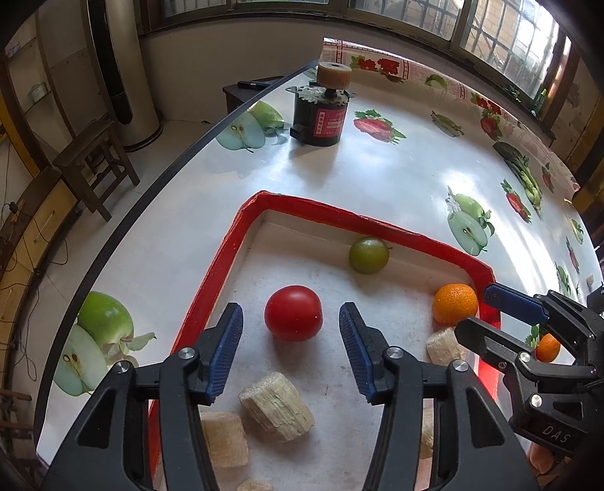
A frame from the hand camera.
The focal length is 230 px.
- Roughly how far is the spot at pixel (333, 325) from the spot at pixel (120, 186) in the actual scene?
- 64.0 inches
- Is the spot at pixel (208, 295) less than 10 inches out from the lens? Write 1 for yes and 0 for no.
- 1
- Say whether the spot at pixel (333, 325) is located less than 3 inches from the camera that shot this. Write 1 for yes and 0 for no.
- 0
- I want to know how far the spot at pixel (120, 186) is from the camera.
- 47.3 inches
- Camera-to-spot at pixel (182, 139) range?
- 57.2 inches
